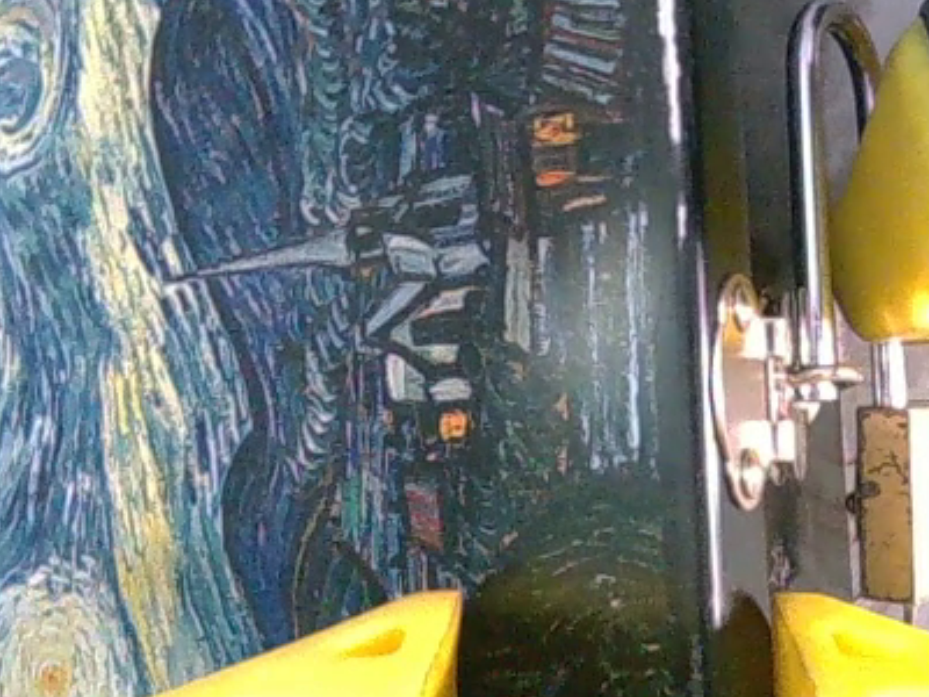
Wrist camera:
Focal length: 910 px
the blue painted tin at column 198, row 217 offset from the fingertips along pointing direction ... 0.04 m.
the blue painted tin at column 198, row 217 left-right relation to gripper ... Left.
